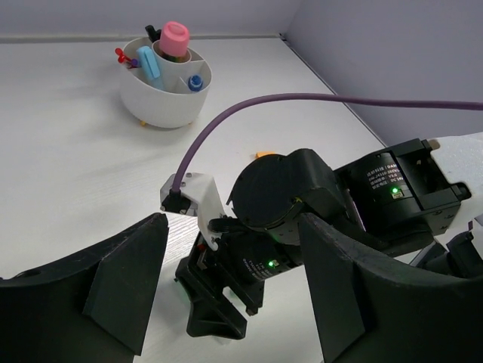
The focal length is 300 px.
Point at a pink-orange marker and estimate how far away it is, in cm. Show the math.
Position in the image: (175, 34)
Edges: (160, 38), (187, 44)
Size in pixels = √((187 - 160)² + (44 - 38)²) = 28 px
Actual size ≈ 4.0 cm
Depth = focal length × actual size / size in pixels = 300 × 4.0 / 28 = 42.9 cm
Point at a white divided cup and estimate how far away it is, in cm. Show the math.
Position in the image: (173, 107)
Edges: (121, 94), (209, 86)
Size in pixels = √((209 - 121)² + (94 - 86)²) = 88 px
Actual size ≈ 14.4 cm
Depth = focal length × actual size / size in pixels = 300 × 14.4 / 88 = 49.1 cm
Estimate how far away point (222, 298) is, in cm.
27.9
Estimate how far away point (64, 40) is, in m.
0.57
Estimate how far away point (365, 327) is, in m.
0.07
